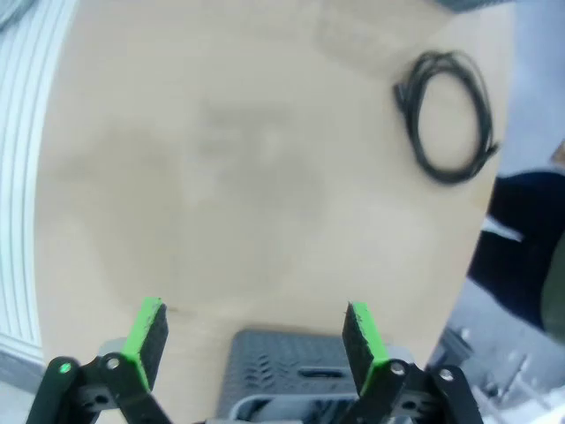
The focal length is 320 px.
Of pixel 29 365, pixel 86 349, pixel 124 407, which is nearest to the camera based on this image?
pixel 124 407

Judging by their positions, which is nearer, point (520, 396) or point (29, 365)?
point (29, 365)

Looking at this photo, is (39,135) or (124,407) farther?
(39,135)

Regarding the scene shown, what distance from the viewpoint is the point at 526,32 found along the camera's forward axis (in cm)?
128.0

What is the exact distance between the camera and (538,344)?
1.93 meters

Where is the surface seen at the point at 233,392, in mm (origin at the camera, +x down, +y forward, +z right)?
(170, 283, -48)

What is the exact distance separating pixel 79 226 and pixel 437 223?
1.456 ft

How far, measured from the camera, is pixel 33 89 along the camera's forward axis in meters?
0.37

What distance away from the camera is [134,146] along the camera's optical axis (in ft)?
0.99

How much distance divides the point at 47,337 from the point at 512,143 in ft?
6.53

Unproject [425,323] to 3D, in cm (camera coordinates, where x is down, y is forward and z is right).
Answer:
(15.7, 43.6, 21.6)

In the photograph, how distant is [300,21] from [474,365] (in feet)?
5.02

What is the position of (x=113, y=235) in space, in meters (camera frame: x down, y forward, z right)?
(0.017, 0.320, -0.186)

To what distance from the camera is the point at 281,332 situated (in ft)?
1.27

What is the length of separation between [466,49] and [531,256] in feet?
1.62

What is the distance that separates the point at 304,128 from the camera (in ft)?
1.09

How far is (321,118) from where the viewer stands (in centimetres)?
33.5

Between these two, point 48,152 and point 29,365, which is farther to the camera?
point 29,365

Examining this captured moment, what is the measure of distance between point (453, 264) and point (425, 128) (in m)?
0.20

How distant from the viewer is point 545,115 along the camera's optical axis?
1.41m

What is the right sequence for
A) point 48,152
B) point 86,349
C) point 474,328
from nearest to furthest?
1. point 48,152
2. point 86,349
3. point 474,328

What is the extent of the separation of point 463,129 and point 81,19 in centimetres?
49.0

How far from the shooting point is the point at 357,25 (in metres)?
0.32
